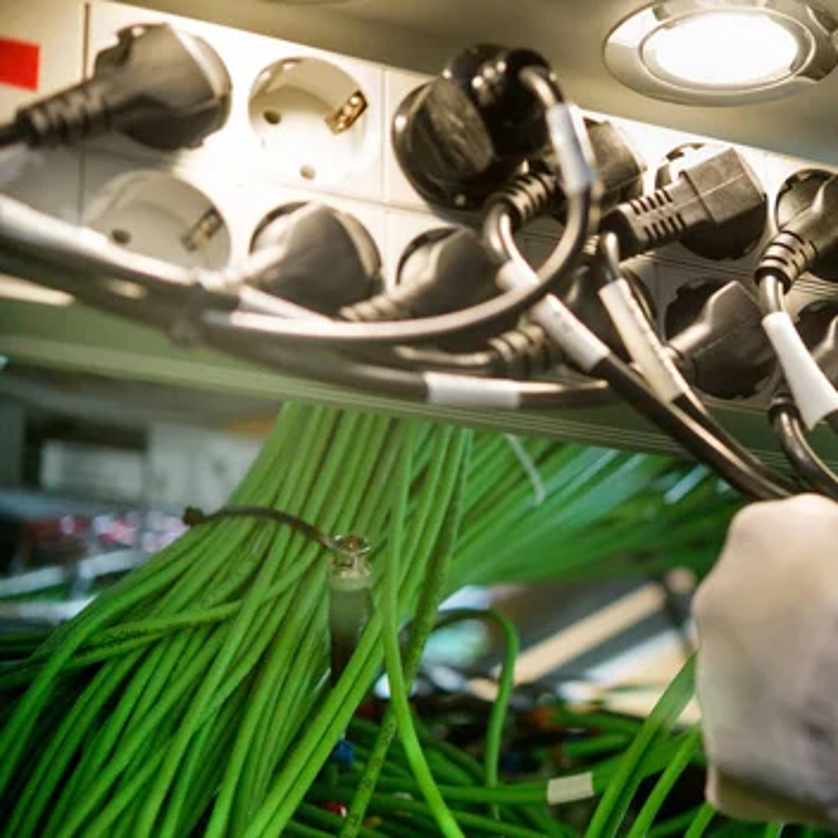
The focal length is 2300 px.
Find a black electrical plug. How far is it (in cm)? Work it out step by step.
Position in the image: (696, 210)
Edges: (608, 232), (763, 194)
Span in the image = sqrt((763 - 608)^2 + (232 - 194)^2) = 160 px
Actual span: about 5.2 cm
Depth = focal length * actual span / span in the image = 2300 * 5.2 / 160 = 74.8 cm
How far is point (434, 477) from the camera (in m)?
0.794
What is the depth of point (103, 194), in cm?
67.7
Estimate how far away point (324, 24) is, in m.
0.724
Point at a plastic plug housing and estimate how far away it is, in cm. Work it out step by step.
Position in the image: (139, 94)
Edges: (17, 124), (227, 72)
Span in the image = sqrt((227 - 17)^2 + (124 - 72)^2) = 216 px
Actual span: about 6.3 cm
Depth = focal length * actual span / span in the image = 2300 * 6.3 / 216 = 67.1 cm
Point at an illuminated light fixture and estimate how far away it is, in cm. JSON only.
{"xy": [724, 48], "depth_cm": 76.0}
